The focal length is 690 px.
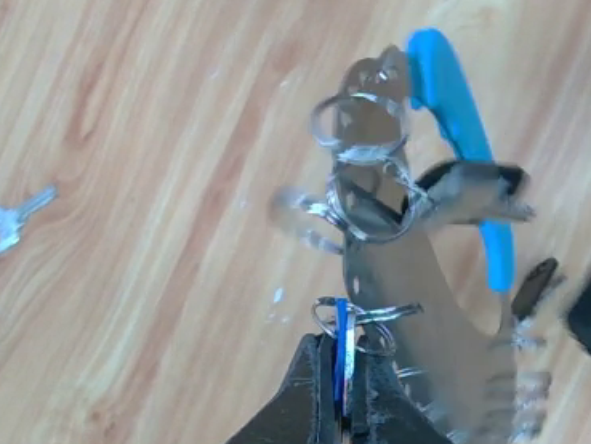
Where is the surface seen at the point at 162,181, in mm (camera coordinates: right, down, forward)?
(-74, -22, 399)

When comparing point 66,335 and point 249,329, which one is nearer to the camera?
point 249,329

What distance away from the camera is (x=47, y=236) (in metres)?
0.413

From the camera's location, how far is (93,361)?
0.396 m

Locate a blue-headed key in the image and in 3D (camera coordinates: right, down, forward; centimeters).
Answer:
(341,335), at (0.9, 2.1, 12.9)

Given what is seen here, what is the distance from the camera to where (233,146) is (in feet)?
1.282

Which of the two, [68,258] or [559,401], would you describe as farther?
[68,258]

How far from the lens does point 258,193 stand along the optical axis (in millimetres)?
384

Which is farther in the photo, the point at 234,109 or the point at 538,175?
the point at 234,109

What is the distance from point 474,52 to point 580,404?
18.9 centimetres

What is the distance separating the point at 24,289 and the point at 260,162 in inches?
6.19

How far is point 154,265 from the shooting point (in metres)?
0.394

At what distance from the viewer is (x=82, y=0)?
1.396 feet

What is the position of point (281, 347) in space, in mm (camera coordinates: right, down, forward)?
(-7, 67, 370)

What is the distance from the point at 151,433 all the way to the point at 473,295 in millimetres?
191

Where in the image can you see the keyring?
[412,281]

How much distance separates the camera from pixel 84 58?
0.421 m

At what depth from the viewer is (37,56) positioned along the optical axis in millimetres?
428
